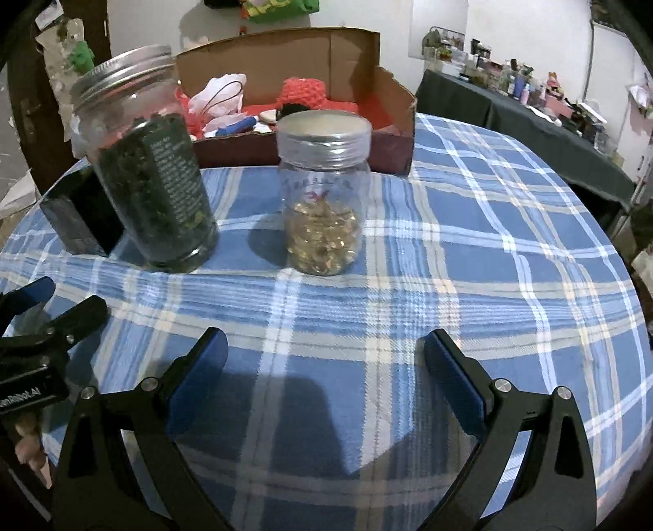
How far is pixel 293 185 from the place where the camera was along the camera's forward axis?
0.10 meters

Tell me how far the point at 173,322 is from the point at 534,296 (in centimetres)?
21.8

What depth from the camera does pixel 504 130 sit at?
538 millimetres

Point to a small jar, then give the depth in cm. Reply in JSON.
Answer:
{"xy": [324, 204], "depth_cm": 10.6}

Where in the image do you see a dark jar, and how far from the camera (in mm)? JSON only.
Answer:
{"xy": [156, 188], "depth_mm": 98}

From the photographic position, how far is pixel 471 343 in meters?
0.11

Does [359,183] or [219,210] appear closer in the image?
[359,183]

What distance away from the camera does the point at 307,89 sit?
299 millimetres

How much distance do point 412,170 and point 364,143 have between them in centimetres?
14.3

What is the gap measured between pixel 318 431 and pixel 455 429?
60mm

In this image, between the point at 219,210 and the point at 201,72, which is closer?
the point at 219,210

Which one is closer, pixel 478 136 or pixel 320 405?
pixel 320 405

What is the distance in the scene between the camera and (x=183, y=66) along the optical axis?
0.992ft

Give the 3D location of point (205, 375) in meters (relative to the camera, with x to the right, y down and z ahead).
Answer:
(-0.046, 0.045, 0.083)

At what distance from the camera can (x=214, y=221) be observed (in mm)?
150

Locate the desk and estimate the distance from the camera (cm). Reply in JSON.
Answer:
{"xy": [490, 245], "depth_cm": 15.0}

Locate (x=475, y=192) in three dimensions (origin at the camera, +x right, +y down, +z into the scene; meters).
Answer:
(0.140, -0.063, 0.197)

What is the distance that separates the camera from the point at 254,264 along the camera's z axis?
143 mm

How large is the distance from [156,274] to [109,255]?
0.07m

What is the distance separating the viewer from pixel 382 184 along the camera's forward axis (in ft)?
0.63
